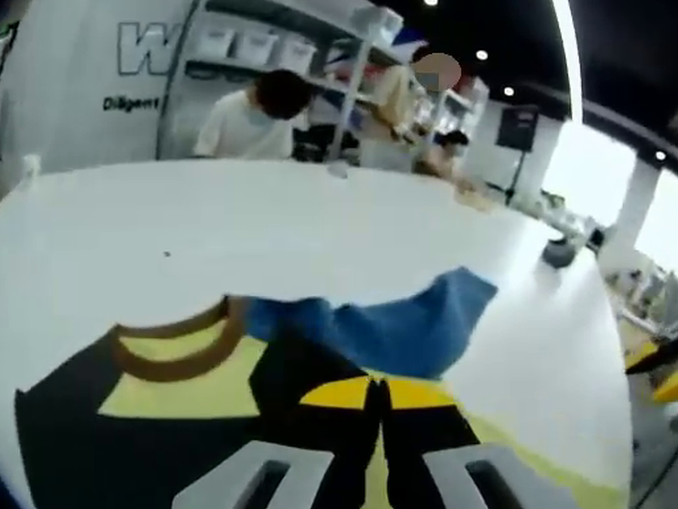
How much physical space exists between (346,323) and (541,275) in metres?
0.59

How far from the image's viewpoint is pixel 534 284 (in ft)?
1.69

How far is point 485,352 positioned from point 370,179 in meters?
0.89

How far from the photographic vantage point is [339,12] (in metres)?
2.21

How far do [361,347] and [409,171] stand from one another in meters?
1.60

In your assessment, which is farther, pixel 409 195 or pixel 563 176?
pixel 563 176

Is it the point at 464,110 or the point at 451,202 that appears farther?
the point at 464,110

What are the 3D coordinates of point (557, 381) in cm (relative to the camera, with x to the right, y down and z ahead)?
(26.9, 16.4, 24.9)

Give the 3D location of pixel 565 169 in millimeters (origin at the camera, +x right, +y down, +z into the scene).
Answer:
(3801, -1478, 3504)

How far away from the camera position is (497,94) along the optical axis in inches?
160.48

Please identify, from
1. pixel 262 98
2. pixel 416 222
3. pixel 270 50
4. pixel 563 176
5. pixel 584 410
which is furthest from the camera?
pixel 563 176

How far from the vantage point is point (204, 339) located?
21.9cm

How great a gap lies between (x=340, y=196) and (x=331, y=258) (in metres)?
0.36

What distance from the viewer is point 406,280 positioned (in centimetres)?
41.1

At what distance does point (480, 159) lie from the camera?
169.62 inches

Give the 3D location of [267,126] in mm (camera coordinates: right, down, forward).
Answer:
(-338, -576, 1163)

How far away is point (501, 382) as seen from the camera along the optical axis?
0.806ft

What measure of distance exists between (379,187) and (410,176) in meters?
0.57

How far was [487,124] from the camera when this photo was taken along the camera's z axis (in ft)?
14.00

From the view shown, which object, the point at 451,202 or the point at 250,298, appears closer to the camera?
the point at 250,298

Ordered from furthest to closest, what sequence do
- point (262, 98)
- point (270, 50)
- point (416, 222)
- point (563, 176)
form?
point (563, 176), point (270, 50), point (262, 98), point (416, 222)

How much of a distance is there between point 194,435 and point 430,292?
323mm

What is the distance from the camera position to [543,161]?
3.77 m
